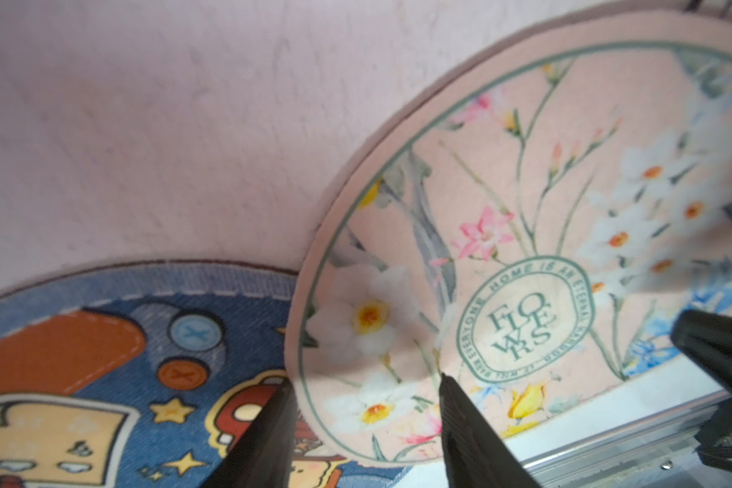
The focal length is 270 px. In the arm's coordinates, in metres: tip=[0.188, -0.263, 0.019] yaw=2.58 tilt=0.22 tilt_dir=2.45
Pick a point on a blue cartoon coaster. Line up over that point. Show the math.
Blue cartoon coaster: pixel (101, 346)
Where the gripper would land: (361, 380)
Gap right in the picture: about -0.071 m
Gap up in the picture: about 0.032 m
Picture right, in the arm's axes = (cos(yaw), sin(yaw)) = (cos(2.58), sin(2.58)) = (-0.846, 0.533)
Picture up, in the arm's axes = (-sin(yaw), cos(yaw)) = (-0.533, -0.846)
Move = gap right * picture right + gap up * picture up = -0.071 * (-0.846, 0.533) + 0.032 * (-0.533, -0.846) = (0.043, -0.065) m
New position = tip + move = (0.188, -0.263) + (0.043, -0.065) = (0.231, -0.328) m
Length of the move = sqrt(0.043^2 + (-0.065)^2) = 0.078 m
Lined up already (within 0.02 m)? 0.078 >= 0.02, so no
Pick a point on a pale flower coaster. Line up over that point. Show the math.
Pale flower coaster: pixel (523, 236)
Where the gripper would land: (361, 380)
Gap right in the picture: about 0.053 m
Gap up in the picture: about 0.050 m
Picture right, in the arm's axes = (cos(yaw), sin(yaw)) = (cos(2.58), sin(2.58)) = (-0.846, 0.533)
Picture up, in the arm's axes = (-sin(yaw), cos(yaw)) = (-0.533, -0.846)
Move = gap right * picture right + gap up * picture up = 0.053 * (-0.846, 0.533) + 0.050 * (-0.533, -0.846) = (-0.071, -0.014) m
New position = tip + move = (0.188, -0.263) + (-0.071, -0.014) = (0.117, -0.277) m
Length of the move = sqrt((-0.071)^2 + (-0.014)^2) = 0.072 m
Lined up already (within 0.02 m)? 0.072 >= 0.02, so no
